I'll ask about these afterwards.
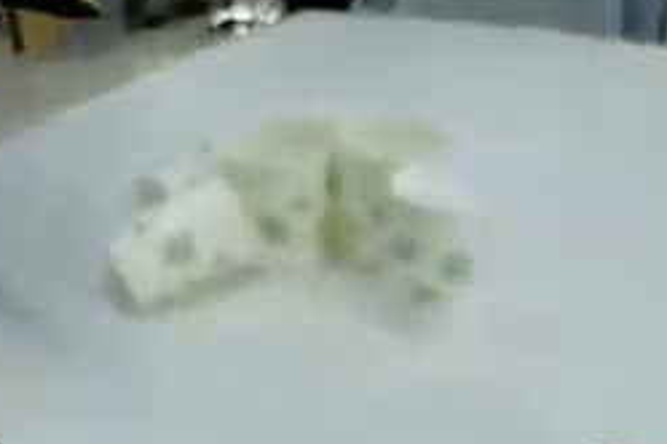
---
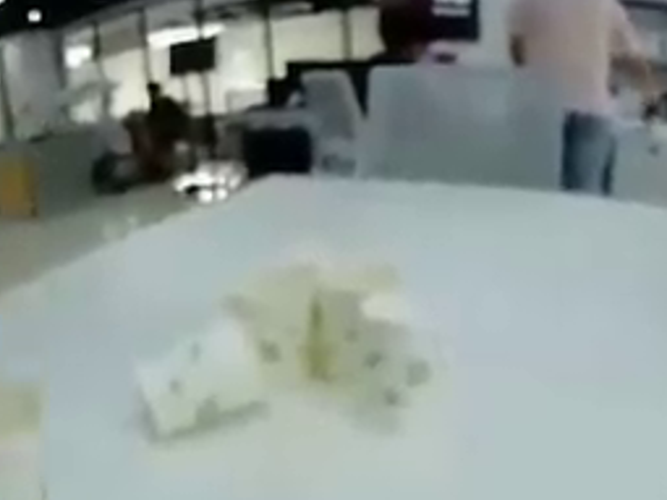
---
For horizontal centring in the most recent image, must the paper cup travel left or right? right
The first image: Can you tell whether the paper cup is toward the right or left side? left
